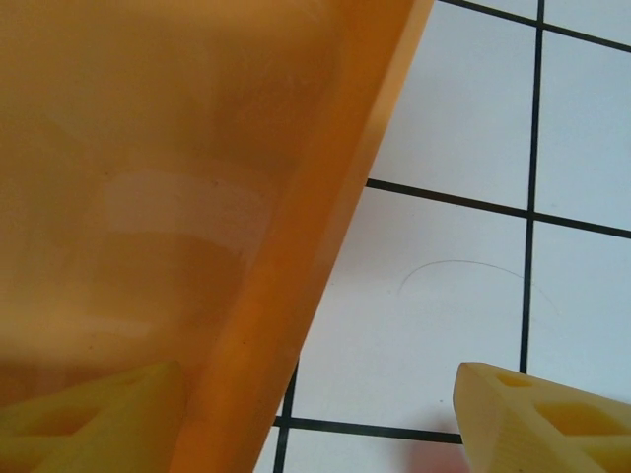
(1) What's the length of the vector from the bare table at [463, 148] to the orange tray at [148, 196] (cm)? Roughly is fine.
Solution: about 13 centimeters
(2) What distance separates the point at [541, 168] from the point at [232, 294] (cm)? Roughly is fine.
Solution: about 15 centimeters
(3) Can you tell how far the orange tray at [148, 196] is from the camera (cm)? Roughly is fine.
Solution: about 14 centimeters
